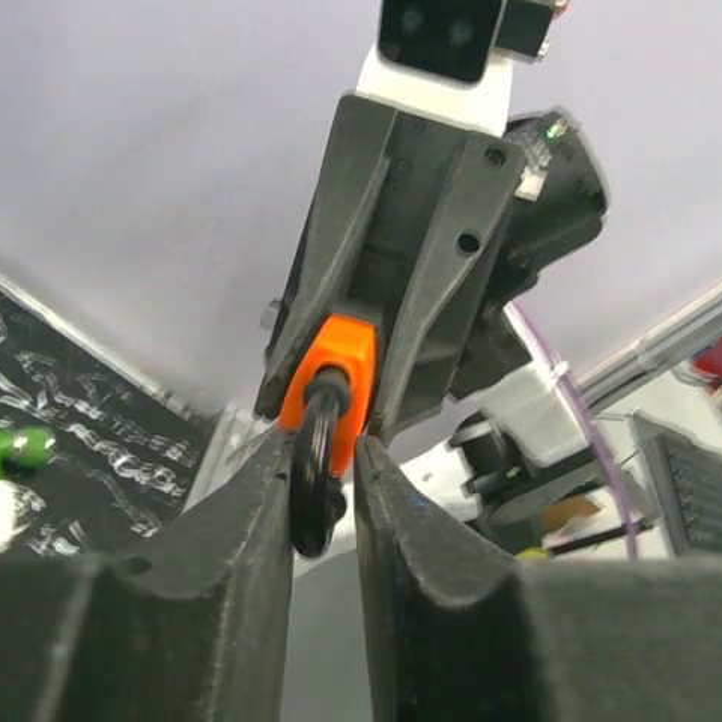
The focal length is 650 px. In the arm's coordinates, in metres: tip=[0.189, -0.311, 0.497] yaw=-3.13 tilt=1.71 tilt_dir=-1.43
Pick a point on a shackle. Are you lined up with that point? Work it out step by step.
Shackle: at (316, 504)
Going straight down, the gripper lands: left of the picture
Error right in the picture: about -0.007 m (as if seen from straight overhead; perspective puts the point's pixel right of the landing spot)
Error up in the picture: about -0.025 m
Picture right, in the arm's axes = (cos(yaw), sin(yaw)) = (cos(-3.13), sin(-3.13)) = (-1.000, -0.012)
Picture up, in the arm's axes = (-sin(yaw), cos(yaw)) = (0.012, -1.000)
Move = error right * picture right + error up * picture up = -0.007 * (-1.000, -0.012) + (-0.025) * (0.012, -1.000) = (0.007, 0.025) m
Target = tip + move = (0.189, -0.311) + (0.007, 0.025) = (0.196, -0.286) m
Distance to move = sqrt(0.007^2 + 0.025^2) = 0.026 m
Lined up (within 0.02 m)? 0.026 >= 0.02, so no
